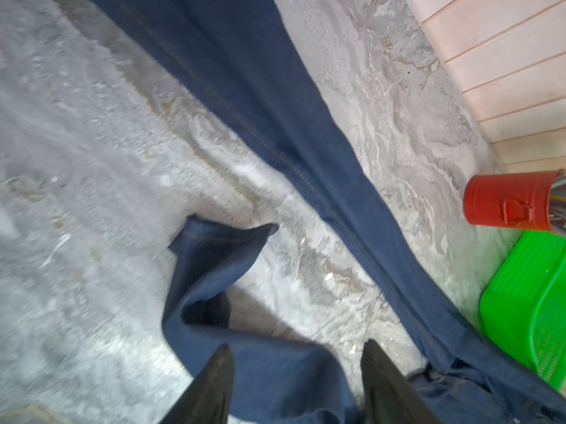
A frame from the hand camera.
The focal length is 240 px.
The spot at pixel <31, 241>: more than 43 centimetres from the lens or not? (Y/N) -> N
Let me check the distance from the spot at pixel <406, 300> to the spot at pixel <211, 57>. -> 39.5 centimetres
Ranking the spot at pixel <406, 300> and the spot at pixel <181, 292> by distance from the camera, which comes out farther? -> the spot at pixel <406, 300>
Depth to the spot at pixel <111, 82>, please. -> 20.5 centimetres
